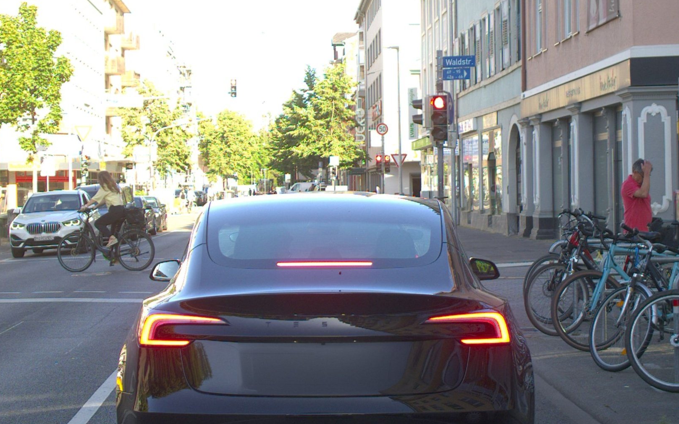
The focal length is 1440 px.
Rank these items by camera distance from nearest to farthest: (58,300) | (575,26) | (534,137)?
(58,300) → (575,26) → (534,137)

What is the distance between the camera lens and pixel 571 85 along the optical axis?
34.6 metres

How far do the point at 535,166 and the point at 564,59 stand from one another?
4424 millimetres

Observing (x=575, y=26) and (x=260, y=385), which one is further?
(x=575, y=26)

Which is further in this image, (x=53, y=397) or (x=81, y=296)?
(x=81, y=296)

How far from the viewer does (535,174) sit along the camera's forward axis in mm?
39279

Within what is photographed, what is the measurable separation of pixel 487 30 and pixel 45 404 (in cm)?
4079

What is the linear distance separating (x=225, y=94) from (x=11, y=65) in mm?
21215

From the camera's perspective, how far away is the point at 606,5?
100 feet

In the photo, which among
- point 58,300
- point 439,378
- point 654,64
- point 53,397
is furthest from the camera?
point 654,64

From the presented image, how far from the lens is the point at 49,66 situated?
5188 centimetres

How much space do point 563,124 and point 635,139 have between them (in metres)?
9.57

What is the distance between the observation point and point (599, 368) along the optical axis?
37.8ft

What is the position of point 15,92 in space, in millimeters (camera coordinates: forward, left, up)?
(44496, 10061, 3682)

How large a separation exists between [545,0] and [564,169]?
15.7ft

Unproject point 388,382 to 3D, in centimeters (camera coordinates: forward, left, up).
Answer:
(573, -19, -67)

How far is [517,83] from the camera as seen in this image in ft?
142

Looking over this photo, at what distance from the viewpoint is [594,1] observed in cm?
3204

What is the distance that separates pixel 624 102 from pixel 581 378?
747 inches

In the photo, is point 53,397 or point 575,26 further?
point 575,26

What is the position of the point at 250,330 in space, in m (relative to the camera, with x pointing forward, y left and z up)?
(5.84, 0.36, -0.48)

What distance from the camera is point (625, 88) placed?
28889 millimetres

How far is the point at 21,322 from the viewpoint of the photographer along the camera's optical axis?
1604 centimetres
